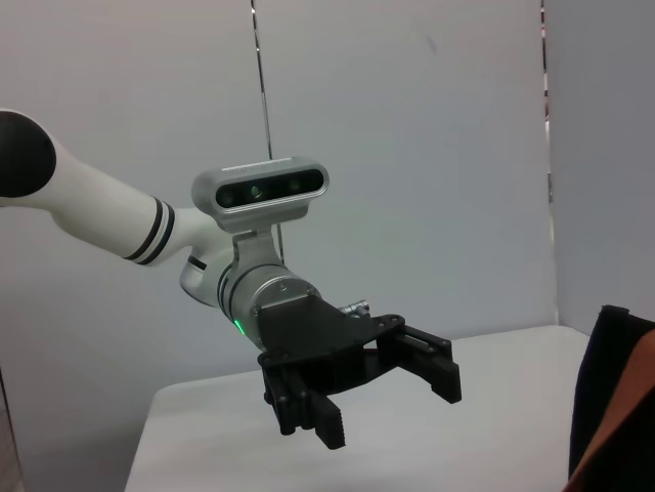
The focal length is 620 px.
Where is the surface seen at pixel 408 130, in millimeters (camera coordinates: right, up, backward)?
(101, 159, -842)

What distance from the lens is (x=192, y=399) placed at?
2.548 feet

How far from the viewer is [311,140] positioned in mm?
824

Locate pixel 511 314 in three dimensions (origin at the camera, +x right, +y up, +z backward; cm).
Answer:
(25.6, -9.6, -90.2)

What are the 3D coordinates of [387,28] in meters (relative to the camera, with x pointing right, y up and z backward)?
(0.070, 0.288, -0.817)

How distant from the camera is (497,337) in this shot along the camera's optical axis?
885 mm

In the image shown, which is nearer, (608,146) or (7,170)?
(7,170)

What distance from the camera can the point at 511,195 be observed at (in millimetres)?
877

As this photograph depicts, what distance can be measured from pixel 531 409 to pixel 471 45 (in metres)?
0.478

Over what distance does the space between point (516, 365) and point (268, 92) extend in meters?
0.469

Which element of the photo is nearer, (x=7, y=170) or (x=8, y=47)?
(x=7, y=170)

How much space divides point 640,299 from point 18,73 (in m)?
0.802

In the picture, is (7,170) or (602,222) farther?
(602,222)

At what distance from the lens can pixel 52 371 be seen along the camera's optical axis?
816 mm

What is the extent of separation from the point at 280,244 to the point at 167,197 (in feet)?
0.523

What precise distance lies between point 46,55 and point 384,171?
447mm

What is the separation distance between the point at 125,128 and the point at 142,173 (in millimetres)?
60

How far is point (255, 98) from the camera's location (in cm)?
80.6

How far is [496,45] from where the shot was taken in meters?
0.845

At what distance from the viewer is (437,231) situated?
0.866 meters

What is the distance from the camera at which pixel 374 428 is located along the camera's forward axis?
0.650 m
